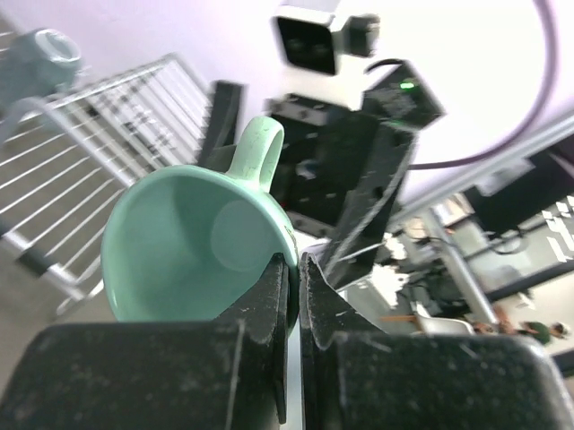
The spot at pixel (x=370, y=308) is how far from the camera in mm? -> 1393
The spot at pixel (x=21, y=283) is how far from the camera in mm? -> 425
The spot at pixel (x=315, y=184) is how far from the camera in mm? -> 255
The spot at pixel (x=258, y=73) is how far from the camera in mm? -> 694
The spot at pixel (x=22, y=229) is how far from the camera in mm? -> 453
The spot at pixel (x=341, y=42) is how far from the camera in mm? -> 214
